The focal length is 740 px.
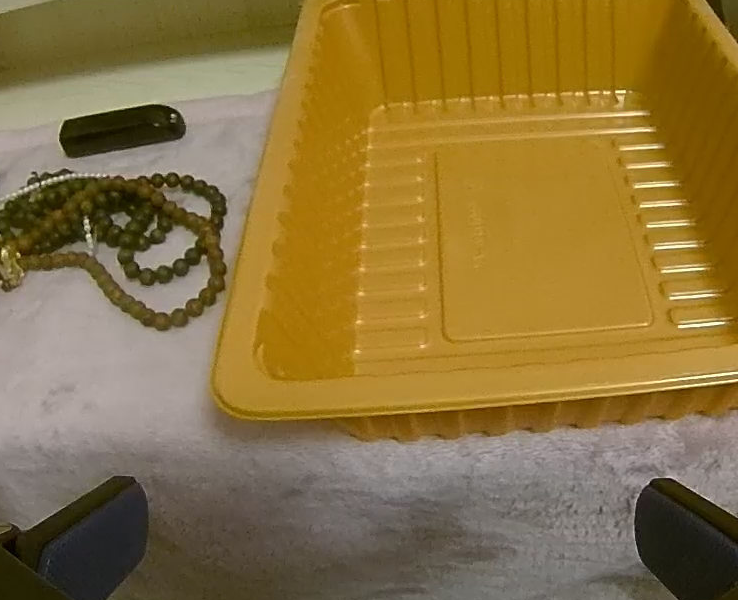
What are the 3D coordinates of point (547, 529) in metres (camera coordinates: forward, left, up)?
(0.284, -0.070, -0.091)

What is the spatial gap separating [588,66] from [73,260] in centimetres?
28.4

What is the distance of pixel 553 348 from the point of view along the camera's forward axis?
0.281 metres

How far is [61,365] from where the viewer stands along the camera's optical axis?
1.001ft

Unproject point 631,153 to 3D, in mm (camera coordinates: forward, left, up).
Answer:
(352, -129, 73)

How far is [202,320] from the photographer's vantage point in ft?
1.023

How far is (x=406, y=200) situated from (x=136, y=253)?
0.130 meters

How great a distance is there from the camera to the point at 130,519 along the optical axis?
0.112 meters

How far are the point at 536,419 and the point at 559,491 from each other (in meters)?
0.040

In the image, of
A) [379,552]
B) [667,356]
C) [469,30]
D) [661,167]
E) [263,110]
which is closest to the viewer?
[667,356]

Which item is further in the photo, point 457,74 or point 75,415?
point 457,74

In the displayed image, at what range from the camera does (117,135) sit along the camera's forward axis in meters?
0.411

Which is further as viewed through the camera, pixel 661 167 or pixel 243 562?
pixel 661 167

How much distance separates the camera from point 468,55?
38.6 centimetres

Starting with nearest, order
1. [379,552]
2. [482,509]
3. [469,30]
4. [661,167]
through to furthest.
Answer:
[482,509]
[379,552]
[661,167]
[469,30]

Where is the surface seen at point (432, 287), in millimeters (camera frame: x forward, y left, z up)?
(310, -26, 5)

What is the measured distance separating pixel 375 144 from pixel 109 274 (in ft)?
0.485

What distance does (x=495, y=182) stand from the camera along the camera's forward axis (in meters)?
0.350

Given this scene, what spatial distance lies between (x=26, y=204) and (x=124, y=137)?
0.070 meters

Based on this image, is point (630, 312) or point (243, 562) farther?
point (243, 562)

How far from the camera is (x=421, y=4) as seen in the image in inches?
14.62

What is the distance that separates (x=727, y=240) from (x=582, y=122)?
0.117m

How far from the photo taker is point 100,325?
319 millimetres
